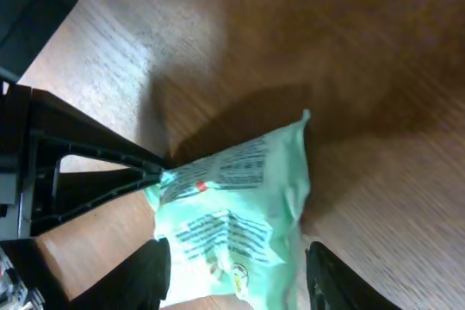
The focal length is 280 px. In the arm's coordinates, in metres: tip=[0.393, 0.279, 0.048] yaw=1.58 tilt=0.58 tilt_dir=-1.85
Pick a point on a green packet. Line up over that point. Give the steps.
Green packet: at (227, 199)
Where the gripper would land: (262, 226)
Gap right in the image ≈ -0.017 m
Gap up in the image ≈ 0.008 m
Image right, in the arm's axes = (cos(yaw), sin(yaw)) = (cos(1.58), sin(1.58)) = (-0.009, 1.000)
Image up, in the arm's axes = (-sin(yaw), cos(yaw)) = (-1.000, -0.009)
Move = gap right * image right + gap up * image up = -0.017 * (-0.009, 1.000) + 0.008 * (-1.000, -0.009) = (-0.008, -0.017) m
New position = tip + move = (0.393, 0.279) + (-0.008, -0.017) = (0.385, 0.262) m
Length of the move = sqrt((-0.008)^2 + (-0.017)^2) = 0.019 m
Already lined up (within 0.02 m)? 0.019 < 0.02, so yes
